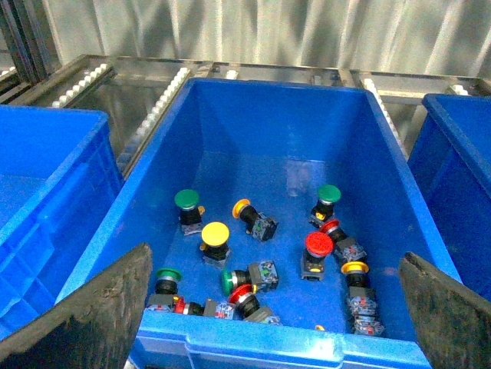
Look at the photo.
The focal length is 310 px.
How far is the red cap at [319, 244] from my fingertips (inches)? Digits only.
13.3
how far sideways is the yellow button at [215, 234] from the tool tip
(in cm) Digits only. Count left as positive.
+5.0
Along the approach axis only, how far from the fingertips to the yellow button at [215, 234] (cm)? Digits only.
26.9
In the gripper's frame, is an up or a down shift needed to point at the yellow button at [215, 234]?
down
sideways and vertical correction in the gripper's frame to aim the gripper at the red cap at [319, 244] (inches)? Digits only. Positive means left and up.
[-3.7, -8.1]
